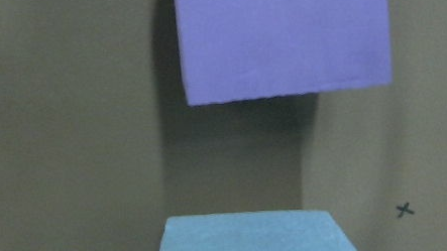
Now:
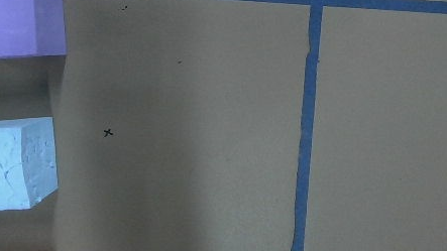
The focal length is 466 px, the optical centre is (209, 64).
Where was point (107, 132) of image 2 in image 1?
[403, 209]
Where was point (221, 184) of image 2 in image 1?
out of view
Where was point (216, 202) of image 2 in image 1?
out of view
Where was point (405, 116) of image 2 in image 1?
out of view
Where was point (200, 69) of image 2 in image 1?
out of view
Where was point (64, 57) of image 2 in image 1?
hidden
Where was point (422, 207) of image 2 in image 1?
out of view
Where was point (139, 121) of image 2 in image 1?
out of view
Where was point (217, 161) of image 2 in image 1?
out of view
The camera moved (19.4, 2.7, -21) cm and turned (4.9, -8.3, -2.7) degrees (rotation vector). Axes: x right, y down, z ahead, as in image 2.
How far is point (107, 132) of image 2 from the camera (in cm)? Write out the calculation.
Match in image 1: (403, 209)
Lens distortion: small
Corrected for the turn = (403, 209) rotated by (-4.9, 8.3, 2.7) degrees = (487, 279)
Disparity in x = 487 - 107 = 380 px
Pixels from centre = 487 - 209 = 278 px
Depth = (focal length × move right - pixels from centre × move ahead) / disparity = (466 × 19.4 - 278 × (-21)) / 380 = (9040.4 - (-5838)) / 380 = 14878.4 / 380 = 39.2 cm
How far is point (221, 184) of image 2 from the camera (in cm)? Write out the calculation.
Match in image 1: out of view, so can't triangulate
Depth by eye ≈ 38.9 cm
